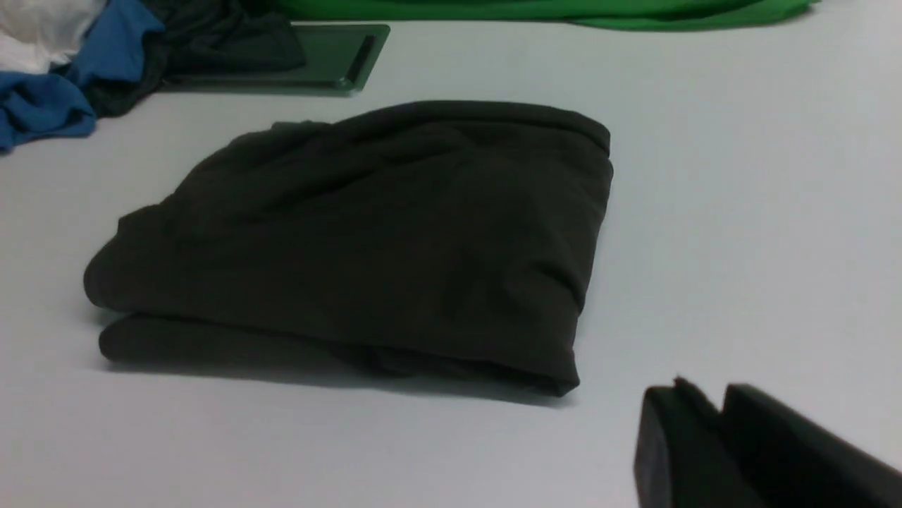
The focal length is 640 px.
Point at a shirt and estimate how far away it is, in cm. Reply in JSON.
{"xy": [380, 240], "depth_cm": 39.4}
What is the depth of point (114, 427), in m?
0.389
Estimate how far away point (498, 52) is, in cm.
57.5
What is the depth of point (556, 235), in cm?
38.6
